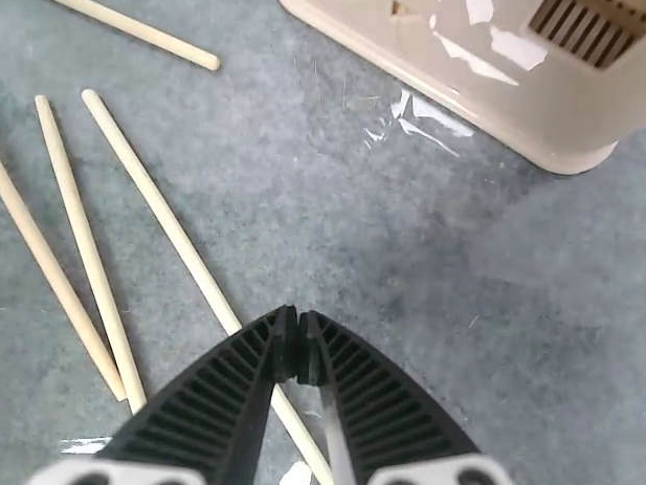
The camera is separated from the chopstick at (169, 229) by 7.1 in.
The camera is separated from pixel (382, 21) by 6.3 in.
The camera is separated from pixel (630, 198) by 6.9 in.
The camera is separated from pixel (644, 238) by 6.8 in.
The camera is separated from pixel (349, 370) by 4.1 in.
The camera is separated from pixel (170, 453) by 3.1 in.
